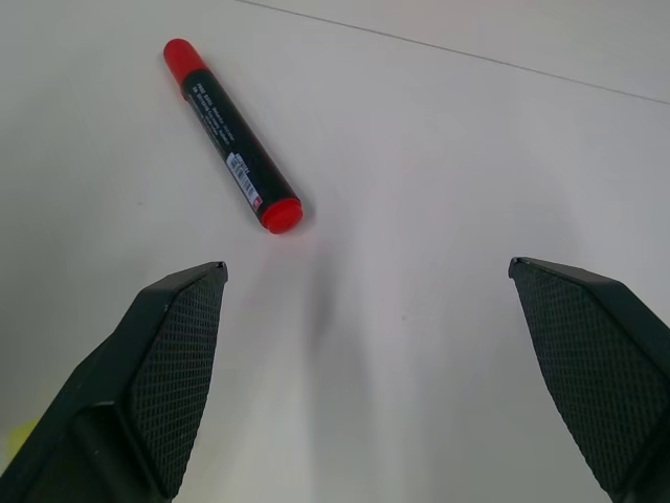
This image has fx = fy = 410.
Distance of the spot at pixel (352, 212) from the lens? 0.190 meters.
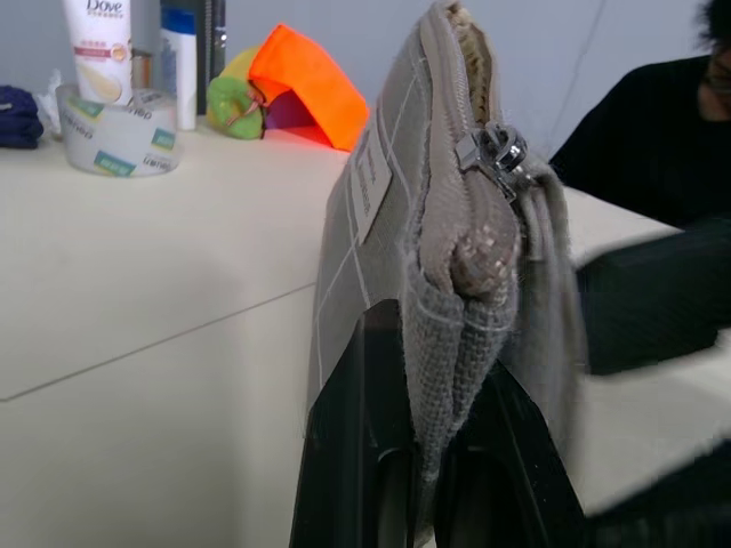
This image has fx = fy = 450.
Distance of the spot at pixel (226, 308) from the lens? 0.266 meters.
